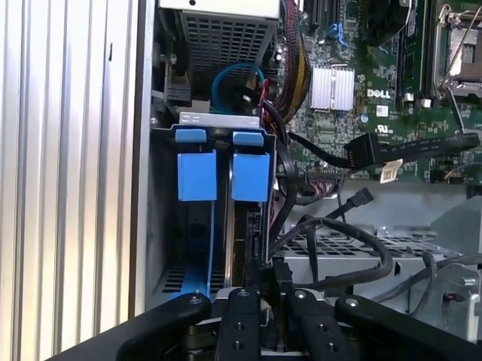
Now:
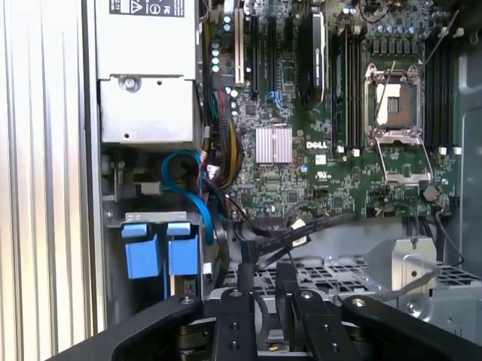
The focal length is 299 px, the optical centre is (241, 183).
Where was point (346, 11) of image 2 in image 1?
out of view
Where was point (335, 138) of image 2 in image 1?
[401, 86]
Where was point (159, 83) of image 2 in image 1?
out of view
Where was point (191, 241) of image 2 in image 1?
[262, 158]
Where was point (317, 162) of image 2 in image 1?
[378, 114]
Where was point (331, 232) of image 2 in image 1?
[387, 198]
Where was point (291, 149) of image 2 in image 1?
[352, 94]
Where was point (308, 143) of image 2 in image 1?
[369, 90]
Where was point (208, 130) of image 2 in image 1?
hidden
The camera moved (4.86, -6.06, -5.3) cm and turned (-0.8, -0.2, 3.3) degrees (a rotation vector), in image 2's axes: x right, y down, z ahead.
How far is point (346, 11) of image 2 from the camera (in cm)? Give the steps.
Match in image 1: out of view, so can't triangulate
Depth by eye ≈ 35.0 cm
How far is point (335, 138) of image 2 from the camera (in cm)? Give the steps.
Match in image 1: (401, 86)
Lens distortion: small
Without the rotation = (401, 86) rotated by (0.8, 0.2, -3.3) degrees = (397, 72)
Disparity in y = 72 - 138 = -66 px
Pixels from centre = 72 - 183 = -111 px
Depth = (focal length * move down - pixels from centre * move ahead) / disparity = (299 * (-6.06) - (-111) * (-5.3)) / (-66) = (-1811.94 - 588.3) / (-66) = -2400.24 / (-66) = 36.4 cm
